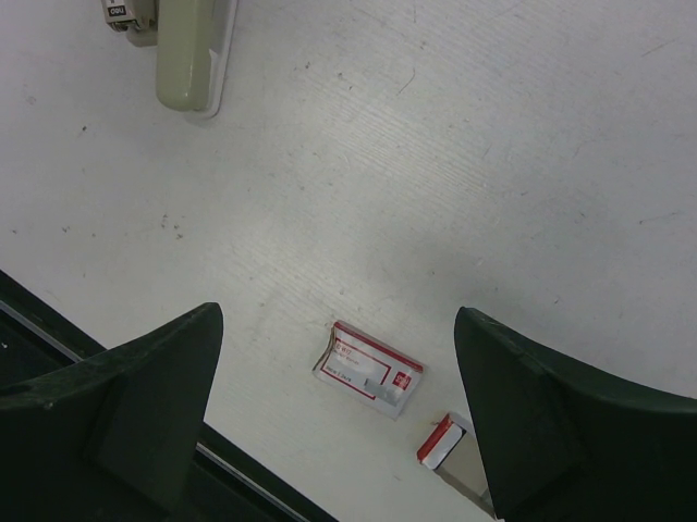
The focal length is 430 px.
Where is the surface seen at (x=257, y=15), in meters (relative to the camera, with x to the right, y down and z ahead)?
(-0.061, -0.169, 0.293)

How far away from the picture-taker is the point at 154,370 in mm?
96

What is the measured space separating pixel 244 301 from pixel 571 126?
0.810 ft

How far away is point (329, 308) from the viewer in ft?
0.991

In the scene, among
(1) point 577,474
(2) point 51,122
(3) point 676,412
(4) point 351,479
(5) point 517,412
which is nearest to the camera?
(3) point 676,412

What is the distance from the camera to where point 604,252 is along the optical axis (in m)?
0.265

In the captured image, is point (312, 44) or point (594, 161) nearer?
point (594, 161)

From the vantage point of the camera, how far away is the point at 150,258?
326 mm

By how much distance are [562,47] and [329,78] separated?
14.7cm

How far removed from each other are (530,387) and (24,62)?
420 millimetres

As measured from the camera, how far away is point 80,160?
330mm

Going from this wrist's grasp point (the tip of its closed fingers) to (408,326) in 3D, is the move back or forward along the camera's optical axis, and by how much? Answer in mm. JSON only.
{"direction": "forward", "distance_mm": 143}

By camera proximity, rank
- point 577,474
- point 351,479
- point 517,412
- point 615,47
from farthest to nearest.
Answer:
point 351,479, point 615,47, point 517,412, point 577,474

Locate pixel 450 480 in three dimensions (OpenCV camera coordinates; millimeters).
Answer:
(71, 152, 292)

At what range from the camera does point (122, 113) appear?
32.0 cm

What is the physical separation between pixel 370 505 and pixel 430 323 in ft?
0.468

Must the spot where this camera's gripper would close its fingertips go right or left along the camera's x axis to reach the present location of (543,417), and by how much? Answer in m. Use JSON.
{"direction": "right", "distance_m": 0.042}

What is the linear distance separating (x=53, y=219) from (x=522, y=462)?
0.376m

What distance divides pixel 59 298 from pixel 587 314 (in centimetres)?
39.4

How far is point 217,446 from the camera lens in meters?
0.332

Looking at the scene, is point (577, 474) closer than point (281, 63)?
Yes

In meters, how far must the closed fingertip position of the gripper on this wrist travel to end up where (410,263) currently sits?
0.147

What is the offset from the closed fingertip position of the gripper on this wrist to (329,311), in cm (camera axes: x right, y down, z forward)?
(-0.9, 1.8, 15.3)

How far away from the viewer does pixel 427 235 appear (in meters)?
0.285

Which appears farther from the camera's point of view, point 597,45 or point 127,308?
point 127,308

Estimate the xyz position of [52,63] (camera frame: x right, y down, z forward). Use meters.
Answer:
(-0.227, -0.151, 0.327)

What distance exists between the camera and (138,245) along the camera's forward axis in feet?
1.073
